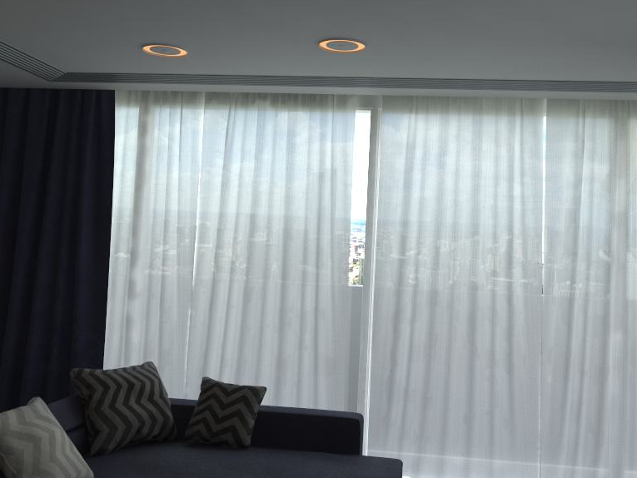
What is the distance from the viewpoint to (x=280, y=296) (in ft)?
16.9

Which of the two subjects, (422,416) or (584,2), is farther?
(422,416)

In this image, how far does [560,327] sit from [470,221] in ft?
2.97

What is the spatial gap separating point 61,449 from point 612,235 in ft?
11.3

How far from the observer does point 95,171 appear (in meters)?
5.38

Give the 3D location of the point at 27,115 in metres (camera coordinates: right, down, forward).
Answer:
(-2.16, -0.92, 5.49)

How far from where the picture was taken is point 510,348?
15.8 feet

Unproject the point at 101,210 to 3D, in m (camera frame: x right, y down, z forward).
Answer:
(-1.55, -0.21, 5.34)

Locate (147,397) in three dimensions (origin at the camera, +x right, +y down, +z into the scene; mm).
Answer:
(-985, 912, 4398)

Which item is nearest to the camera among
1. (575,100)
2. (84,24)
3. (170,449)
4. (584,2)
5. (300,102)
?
(584,2)

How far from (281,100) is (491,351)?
2.26 meters

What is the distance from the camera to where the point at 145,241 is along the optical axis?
5.38 meters

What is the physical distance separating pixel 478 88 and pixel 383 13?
1.53 meters

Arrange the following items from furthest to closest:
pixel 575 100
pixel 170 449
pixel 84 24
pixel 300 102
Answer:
pixel 300 102 > pixel 575 100 > pixel 170 449 > pixel 84 24

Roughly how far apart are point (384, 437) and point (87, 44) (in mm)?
3073

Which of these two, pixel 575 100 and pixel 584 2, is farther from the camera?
pixel 575 100

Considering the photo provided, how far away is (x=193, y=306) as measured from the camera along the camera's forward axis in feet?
17.3

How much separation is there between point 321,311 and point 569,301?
5.40 ft

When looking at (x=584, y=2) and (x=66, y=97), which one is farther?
(x=66, y=97)

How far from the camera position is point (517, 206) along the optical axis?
489 cm

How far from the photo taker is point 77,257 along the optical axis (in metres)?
5.32

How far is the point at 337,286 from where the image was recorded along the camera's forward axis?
5.11 meters

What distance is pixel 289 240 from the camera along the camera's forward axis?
16.9 ft
